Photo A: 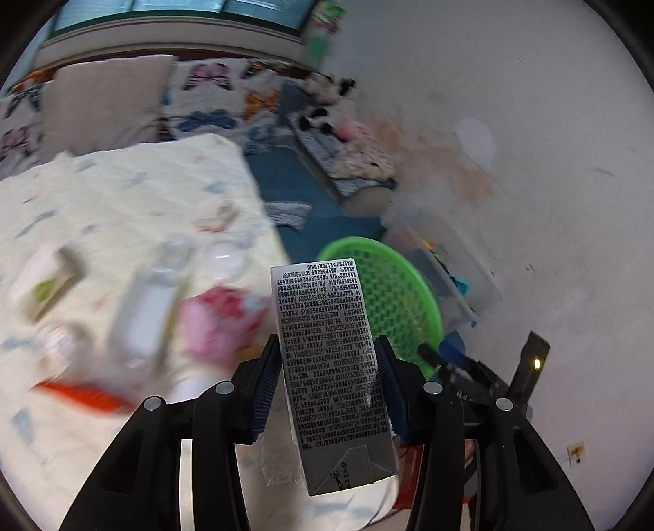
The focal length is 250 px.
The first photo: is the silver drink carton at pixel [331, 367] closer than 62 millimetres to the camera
no
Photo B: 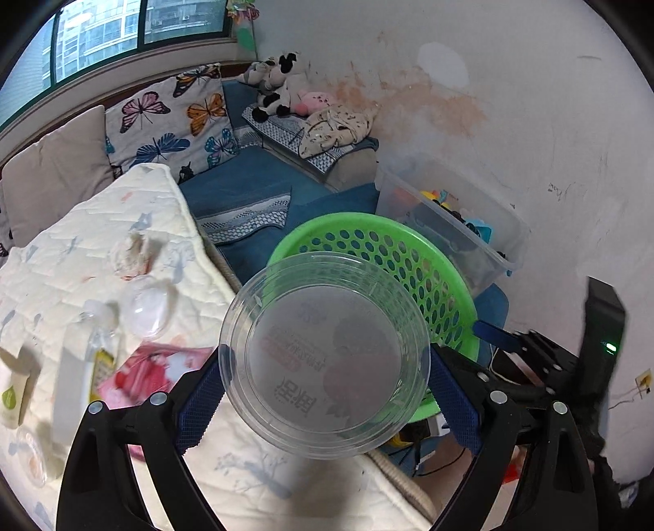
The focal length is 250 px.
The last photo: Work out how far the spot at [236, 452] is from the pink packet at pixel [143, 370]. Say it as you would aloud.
ninety-seven millimetres
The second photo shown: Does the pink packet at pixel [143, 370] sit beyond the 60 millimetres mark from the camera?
yes
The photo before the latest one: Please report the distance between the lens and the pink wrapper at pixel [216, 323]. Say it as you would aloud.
two hundred eight millimetres
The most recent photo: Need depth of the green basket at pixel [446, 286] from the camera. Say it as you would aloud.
three hundred thirty-five millimetres
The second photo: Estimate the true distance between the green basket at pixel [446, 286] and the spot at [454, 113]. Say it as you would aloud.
six hundred sixty-seven millimetres
